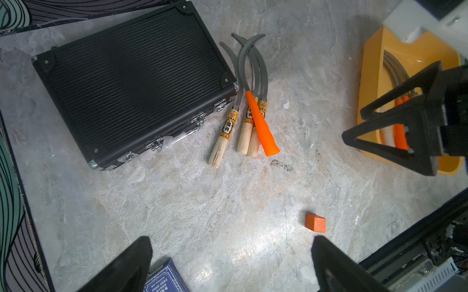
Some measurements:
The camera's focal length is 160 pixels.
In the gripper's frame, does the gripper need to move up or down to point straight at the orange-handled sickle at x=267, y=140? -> Down
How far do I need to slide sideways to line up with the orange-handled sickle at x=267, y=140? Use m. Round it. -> Right 0.07 m
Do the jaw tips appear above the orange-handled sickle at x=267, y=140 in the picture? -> No
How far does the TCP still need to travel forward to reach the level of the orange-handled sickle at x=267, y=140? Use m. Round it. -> 0.25 m
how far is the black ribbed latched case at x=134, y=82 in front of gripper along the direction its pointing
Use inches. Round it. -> 10 in
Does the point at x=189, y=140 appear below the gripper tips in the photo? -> No
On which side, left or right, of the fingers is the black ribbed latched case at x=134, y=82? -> Left
